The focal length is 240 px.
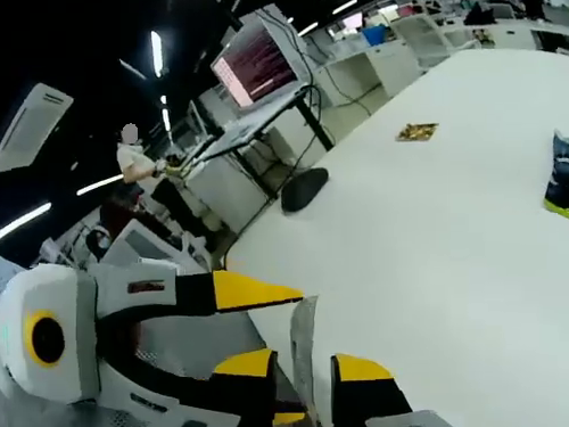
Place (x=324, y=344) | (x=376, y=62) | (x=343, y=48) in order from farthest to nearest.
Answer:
(x=343, y=48) → (x=376, y=62) → (x=324, y=344)

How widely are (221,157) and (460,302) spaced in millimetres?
1621

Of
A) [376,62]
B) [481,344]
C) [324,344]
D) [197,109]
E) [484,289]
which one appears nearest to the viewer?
[481,344]

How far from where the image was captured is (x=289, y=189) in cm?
40.4

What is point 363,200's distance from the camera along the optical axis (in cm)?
29.9

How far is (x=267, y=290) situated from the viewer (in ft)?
0.39

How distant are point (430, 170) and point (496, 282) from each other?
6.94 inches

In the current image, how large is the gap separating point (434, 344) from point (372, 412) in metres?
0.10

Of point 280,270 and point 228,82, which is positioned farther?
point 228,82

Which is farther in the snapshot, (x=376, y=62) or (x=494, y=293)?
(x=376, y=62)

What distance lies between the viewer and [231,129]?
72.8 cm

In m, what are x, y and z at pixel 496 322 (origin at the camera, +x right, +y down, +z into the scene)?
(0.147, 0.071, 0.105)

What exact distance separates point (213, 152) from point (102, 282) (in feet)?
1.98

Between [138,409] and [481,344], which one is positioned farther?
[481,344]

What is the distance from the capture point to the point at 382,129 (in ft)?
1.38

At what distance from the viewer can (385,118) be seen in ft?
1.49

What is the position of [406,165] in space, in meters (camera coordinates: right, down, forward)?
(0.166, -0.070, 0.298)

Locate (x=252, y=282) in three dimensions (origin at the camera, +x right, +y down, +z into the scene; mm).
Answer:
(-17, 36, 120)

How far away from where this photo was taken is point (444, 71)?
0.51 metres

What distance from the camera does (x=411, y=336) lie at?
0.472ft

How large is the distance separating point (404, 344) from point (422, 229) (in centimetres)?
11.7

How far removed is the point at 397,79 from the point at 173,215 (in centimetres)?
269.2

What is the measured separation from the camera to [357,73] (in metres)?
2.96
